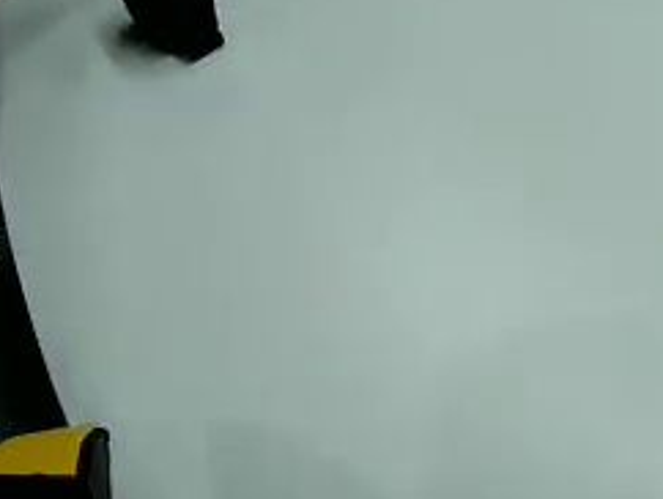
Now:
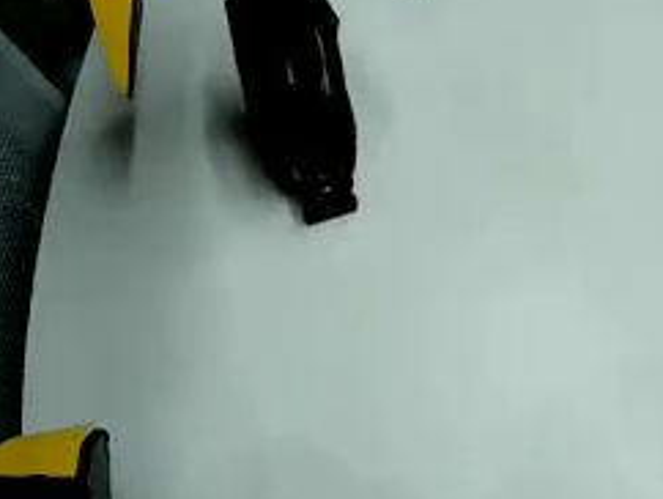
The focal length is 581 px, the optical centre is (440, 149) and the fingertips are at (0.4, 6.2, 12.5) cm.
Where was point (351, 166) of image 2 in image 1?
[215, 17]
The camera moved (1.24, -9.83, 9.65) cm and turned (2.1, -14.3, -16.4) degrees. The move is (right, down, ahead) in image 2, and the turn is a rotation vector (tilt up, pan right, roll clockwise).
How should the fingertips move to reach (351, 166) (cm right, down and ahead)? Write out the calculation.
Match in image 1: (215, 17)
Lens distortion: too large to triangulate
Depth ~ 25.2 cm
Right of the camera = (x - centre x) * depth / focal length = (351 - 440) * 25.2 / 581 = -3.9 cm
Down from the camera = (y - centre y) * depth / focal length = (166 - 149) * 25.2 / 581 = 0.7 cm
From the fingertips = (right, down, depth) - fingertips = (-3.9, 0.7, 25.2) - (0.4, 6.2, 12.5) = (-4.3, -5.5, 12.7) cm
If I closed now, would that point be between the fingertips? no
